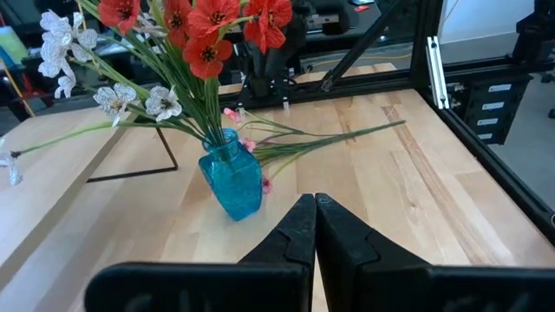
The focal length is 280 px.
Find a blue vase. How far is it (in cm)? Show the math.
Location: (230, 165)
Endpoints: (210, 187), (256, 160)
Apparent span = √((256 - 210)² + (187 - 160)²) = 53 px
Actual span ≈ 6.8 cm
Depth = focal length × actual span / apparent span = 280 × 6.8 / 53 = 35.9 cm
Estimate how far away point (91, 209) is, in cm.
48.5
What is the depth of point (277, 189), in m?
0.455
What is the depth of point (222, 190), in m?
0.366
